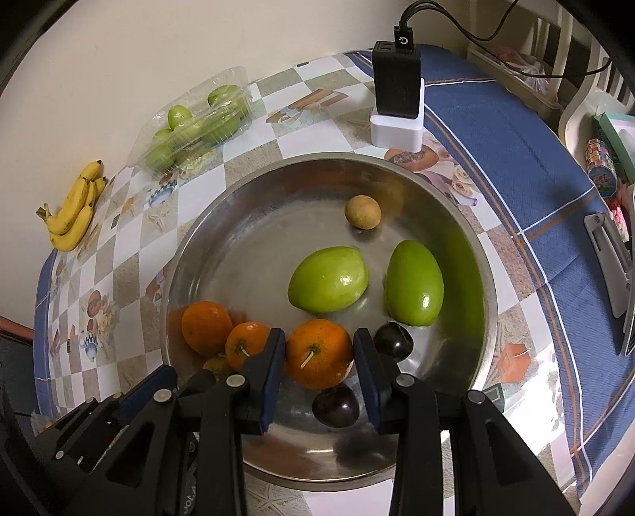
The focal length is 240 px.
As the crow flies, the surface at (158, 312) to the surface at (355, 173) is 22 cm.
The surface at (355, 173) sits 17 cm from the camera.
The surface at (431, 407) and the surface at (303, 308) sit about 10 cm from each other.
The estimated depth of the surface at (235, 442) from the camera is 5 cm.
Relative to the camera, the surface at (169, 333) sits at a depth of 16 cm.
